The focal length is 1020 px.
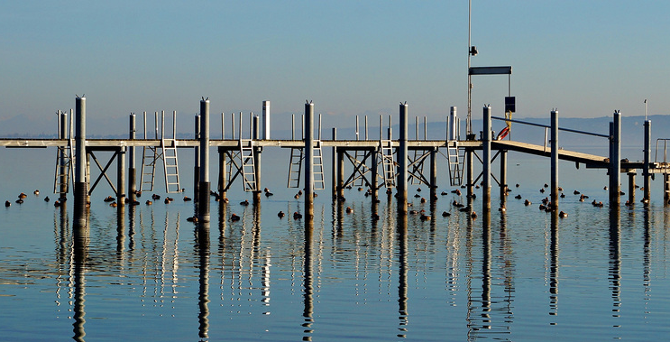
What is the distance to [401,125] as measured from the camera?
4540 cm

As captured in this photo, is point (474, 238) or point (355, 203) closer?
point (474, 238)

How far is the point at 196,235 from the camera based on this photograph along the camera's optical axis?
38.8 meters

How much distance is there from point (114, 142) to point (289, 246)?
50.5ft

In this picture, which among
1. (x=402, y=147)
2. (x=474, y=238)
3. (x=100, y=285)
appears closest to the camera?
(x=100, y=285)

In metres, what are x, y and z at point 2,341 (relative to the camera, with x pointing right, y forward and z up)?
(-6.27, 19.43, -3.21)

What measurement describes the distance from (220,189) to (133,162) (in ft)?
16.2

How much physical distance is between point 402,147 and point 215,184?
3229 centimetres

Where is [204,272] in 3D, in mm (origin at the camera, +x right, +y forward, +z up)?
(-3674, 28770, -2842)

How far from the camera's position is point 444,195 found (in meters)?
69.6

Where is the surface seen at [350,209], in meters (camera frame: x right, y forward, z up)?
(0.77, 50.88, -1.94)

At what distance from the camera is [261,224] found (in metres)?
44.6

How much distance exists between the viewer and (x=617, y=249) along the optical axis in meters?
34.6

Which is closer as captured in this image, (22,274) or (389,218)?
(22,274)

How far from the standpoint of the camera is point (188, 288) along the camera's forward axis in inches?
1020

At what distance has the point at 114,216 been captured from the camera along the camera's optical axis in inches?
1923

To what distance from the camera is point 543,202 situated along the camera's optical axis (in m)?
55.5

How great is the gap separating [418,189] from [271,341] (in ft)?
181

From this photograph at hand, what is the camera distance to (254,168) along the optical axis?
54.2 m

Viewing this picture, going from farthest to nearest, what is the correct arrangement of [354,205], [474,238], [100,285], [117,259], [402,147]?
[354,205]
[402,147]
[474,238]
[117,259]
[100,285]

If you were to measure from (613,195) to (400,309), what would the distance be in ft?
107

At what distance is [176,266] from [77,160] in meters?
9.21

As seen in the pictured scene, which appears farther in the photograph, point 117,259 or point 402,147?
point 402,147
